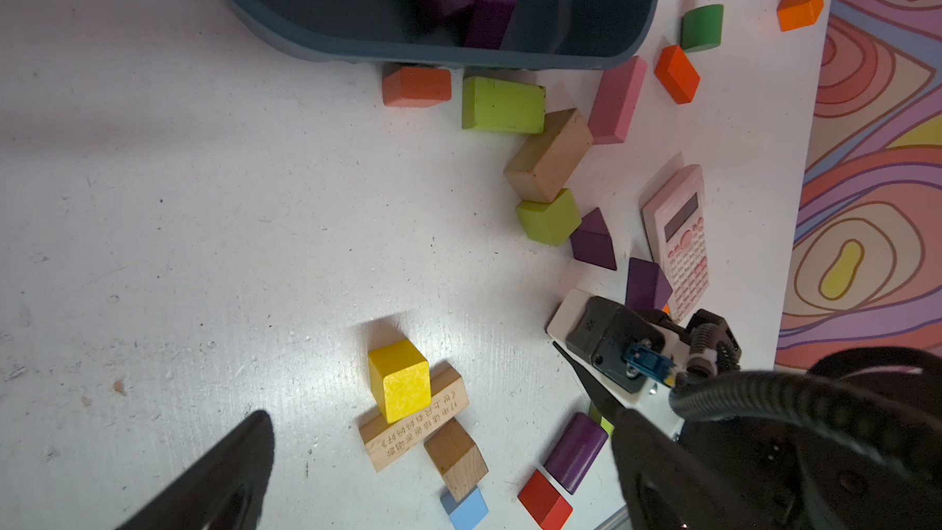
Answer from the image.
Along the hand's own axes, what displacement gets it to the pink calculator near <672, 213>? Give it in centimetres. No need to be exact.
right: 22; down: 5; forward: 25
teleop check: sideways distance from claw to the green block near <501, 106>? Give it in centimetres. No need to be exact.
right: 4
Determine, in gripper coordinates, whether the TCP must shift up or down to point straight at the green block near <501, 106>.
up
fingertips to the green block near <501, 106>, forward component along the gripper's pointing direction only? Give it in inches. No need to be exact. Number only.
7
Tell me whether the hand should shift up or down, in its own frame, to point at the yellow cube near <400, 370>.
down
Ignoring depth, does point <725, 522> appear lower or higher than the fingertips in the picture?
Lower
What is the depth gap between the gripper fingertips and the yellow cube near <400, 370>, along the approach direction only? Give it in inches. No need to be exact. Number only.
3
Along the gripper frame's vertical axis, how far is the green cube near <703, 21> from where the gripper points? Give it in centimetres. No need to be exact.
up: 10
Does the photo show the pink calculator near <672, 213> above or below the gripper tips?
Above
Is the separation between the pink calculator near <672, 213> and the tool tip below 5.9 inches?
Nope
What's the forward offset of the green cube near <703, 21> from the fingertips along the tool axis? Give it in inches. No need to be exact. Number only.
12
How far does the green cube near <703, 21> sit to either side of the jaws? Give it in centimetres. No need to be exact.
right: 23
